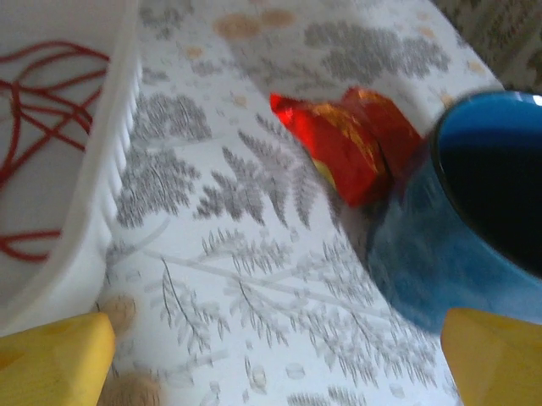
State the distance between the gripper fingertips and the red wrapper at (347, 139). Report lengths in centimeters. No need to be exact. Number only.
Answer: 12
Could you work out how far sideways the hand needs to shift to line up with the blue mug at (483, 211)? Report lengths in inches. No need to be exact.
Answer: right 4
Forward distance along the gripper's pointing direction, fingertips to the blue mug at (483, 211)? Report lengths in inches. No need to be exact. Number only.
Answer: 4
